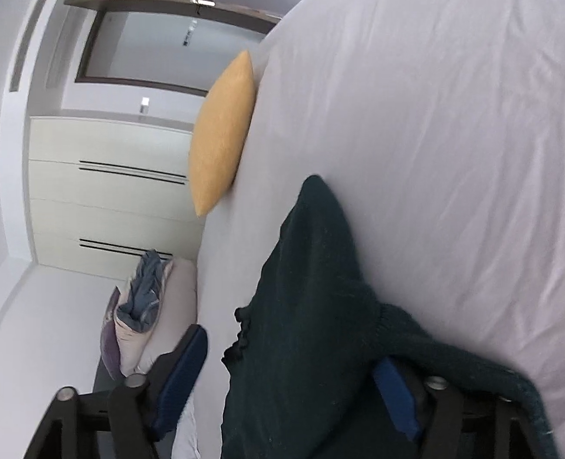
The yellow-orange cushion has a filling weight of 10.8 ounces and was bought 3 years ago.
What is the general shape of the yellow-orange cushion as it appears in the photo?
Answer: A rounded, elongated oval
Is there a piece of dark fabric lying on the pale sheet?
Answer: Yes, a piece of dark fabric is lying on the pale sheet.
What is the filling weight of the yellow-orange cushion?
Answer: The filling of the yellow-orange cushion weighs 10.8 ounces.
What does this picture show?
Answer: A tilted close view of a bunched dark cloth on a pale sheet, with gripper fingers at the bottom, a yellow-orange cushion further back, and white drawers beyond.
How far from the camera would you say the spot seen at [172, 43] is? Tell me briefly.
Answer: It's 205.6 cm away.
